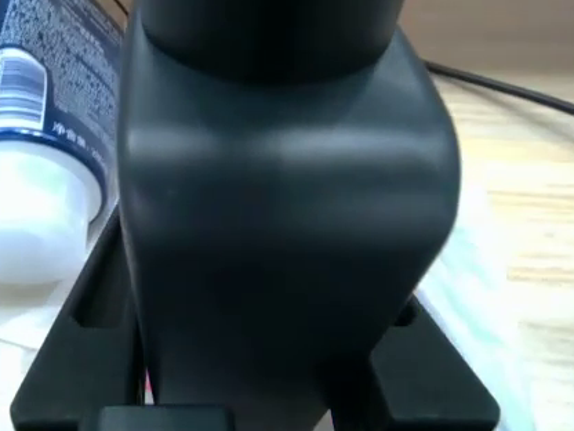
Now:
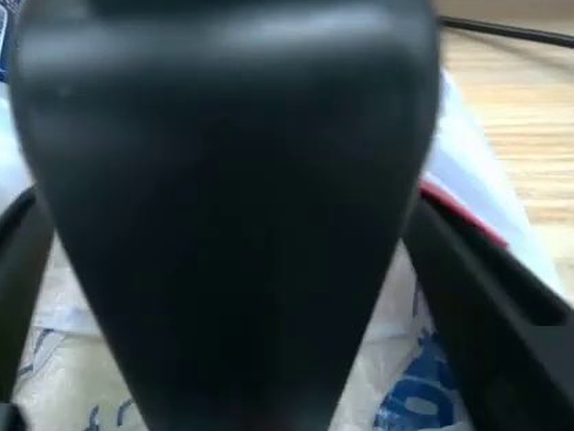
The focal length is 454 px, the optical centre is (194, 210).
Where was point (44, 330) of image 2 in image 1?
hidden
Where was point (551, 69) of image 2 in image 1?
[535, 127]
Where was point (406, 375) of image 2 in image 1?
hidden
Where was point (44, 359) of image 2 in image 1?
hidden
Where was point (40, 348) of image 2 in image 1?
hidden
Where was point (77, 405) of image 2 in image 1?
out of view
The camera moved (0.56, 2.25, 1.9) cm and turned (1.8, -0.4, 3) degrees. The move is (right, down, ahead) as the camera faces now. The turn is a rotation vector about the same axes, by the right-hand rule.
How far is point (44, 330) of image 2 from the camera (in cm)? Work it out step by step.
In image 1: hidden, so can't triangulate
Depth ≈ 13.1 cm
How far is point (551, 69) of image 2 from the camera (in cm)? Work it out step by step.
In image 1: (535, 127)
Lens distortion: small
With the camera's turn undone = (535, 127) rotated by (-1.8, 0.4, -3) degrees = (534, 123)
Disparity in y = 123 - 69 = 54 px
Pixels from centre = 123 - 210 = -87 px
Depth = (focal length · move down - pixels from centre · move ahead) / disparity = (454 · 2.25 - (-87) · 1.9) / 54 = (1021.5 - (-165.3)) / 54 = 1186.8 / 54 = 22.0 cm
